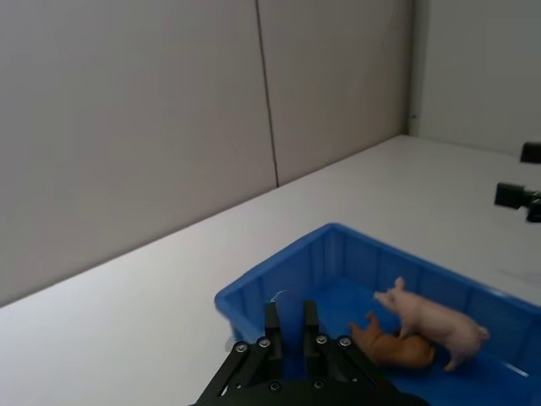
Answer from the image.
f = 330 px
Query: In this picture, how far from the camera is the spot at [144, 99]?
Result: 18.2 inches
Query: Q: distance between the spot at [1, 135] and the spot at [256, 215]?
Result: 14.2 inches
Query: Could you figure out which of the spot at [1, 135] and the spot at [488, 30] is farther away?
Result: The spot at [488, 30]
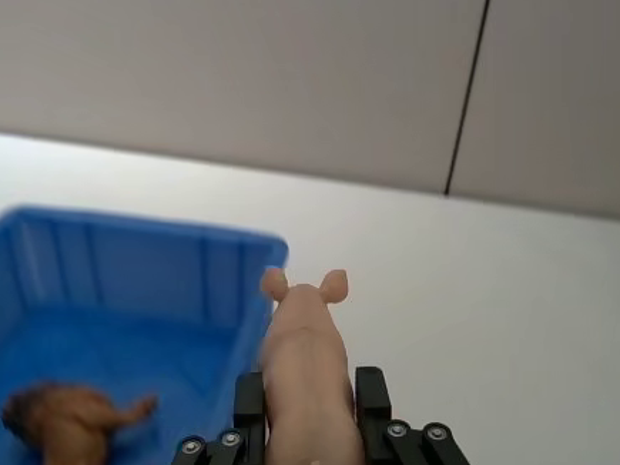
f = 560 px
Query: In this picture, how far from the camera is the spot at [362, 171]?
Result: 22.9 inches
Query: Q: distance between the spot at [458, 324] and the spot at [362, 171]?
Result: 9.1 inches
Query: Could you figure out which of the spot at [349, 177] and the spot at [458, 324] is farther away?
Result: The spot at [349, 177]
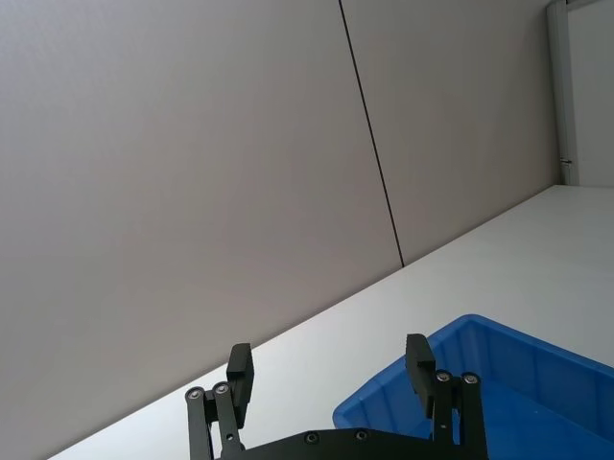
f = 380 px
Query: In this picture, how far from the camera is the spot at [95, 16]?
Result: 16.3 inches
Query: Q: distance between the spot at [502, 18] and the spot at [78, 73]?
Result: 26.5 inches
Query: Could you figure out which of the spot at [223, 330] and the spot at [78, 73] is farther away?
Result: The spot at [223, 330]
